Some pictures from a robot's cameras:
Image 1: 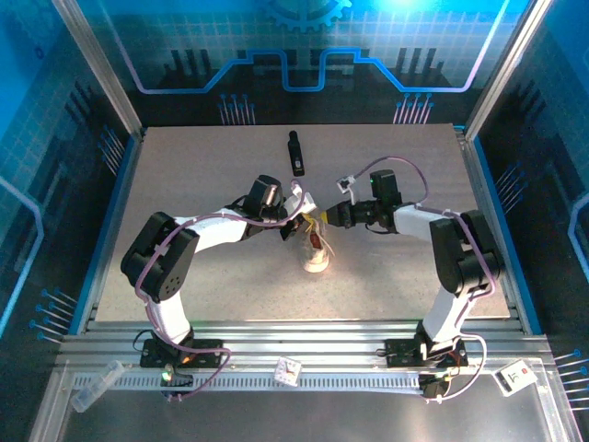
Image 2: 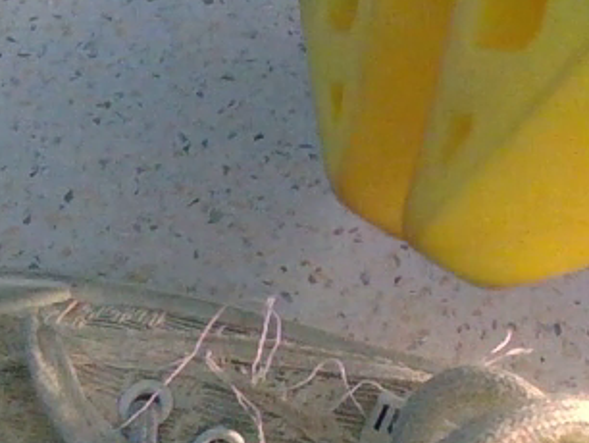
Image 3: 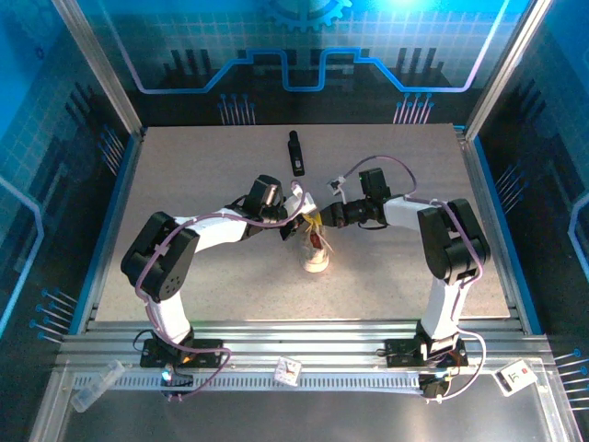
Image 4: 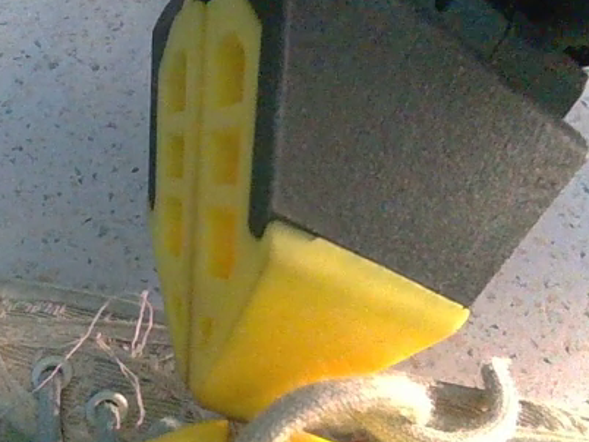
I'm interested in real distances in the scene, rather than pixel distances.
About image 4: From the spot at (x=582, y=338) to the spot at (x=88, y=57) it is 0.21 m.
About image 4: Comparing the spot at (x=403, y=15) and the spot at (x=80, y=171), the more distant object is the spot at (x=80, y=171).
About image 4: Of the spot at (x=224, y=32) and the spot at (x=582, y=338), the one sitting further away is the spot at (x=582, y=338).
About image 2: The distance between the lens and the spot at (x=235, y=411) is 0.13 m.
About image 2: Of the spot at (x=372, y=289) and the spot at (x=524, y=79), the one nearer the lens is the spot at (x=524, y=79).
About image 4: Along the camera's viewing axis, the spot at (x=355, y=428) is 0.09 m out.
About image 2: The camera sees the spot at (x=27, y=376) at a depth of 0.15 m.
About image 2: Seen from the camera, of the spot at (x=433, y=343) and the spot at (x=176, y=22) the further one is the spot at (x=176, y=22).
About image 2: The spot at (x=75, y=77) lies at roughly 0.23 m from the camera.
